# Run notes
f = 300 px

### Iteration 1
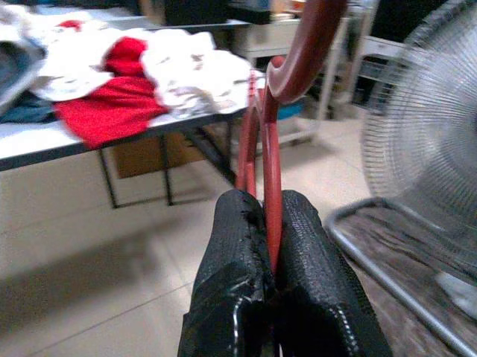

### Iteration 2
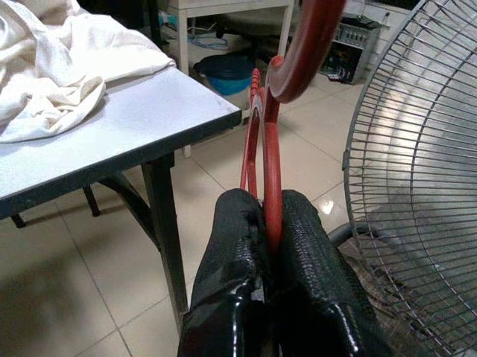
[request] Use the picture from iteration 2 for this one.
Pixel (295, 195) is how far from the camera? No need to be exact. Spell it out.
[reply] Eight centimetres
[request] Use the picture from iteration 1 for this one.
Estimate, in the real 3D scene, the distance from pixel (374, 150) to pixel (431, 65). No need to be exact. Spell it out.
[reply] Seventeen centimetres

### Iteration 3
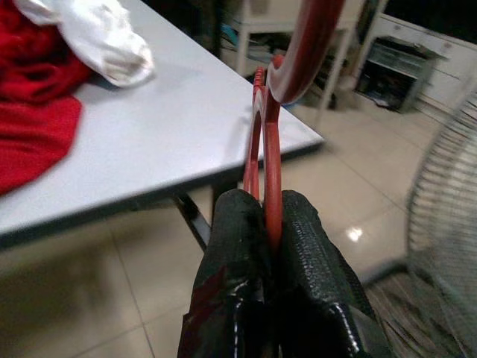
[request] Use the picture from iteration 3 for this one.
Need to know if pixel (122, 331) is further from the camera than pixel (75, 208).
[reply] Yes
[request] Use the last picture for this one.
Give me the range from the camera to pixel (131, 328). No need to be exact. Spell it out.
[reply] Eighty-three centimetres
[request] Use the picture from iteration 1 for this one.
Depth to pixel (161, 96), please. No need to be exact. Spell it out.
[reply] Forty-two centimetres
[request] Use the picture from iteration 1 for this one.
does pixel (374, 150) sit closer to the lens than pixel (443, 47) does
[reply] No
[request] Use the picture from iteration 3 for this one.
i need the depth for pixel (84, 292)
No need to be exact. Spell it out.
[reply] Eighty-eight centimetres
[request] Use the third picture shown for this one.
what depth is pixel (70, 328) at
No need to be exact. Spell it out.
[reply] Eighty-two centimetres
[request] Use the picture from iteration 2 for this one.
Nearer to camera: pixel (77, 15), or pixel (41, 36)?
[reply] Pixel (41, 36)
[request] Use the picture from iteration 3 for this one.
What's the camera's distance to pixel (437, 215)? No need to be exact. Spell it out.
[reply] Thirty-four centimetres
